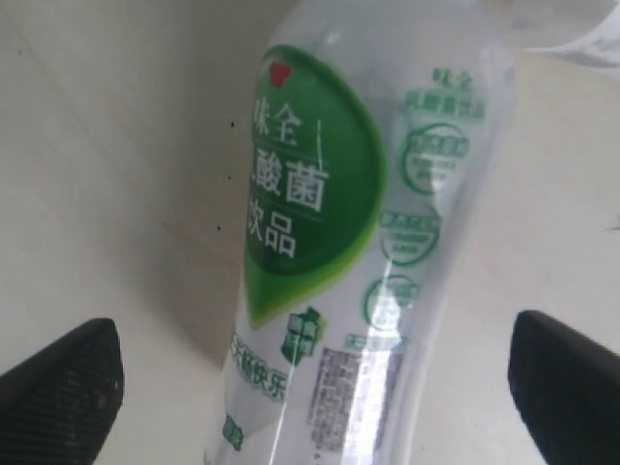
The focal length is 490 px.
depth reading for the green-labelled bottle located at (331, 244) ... 10.8 centimeters
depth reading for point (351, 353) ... 11.7 centimeters
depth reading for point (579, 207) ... 17.0 centimeters
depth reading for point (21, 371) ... 9.2 centimeters
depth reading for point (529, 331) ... 11.1 centimeters
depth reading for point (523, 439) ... 20.4 centimeters
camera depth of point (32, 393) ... 8.6 centimeters
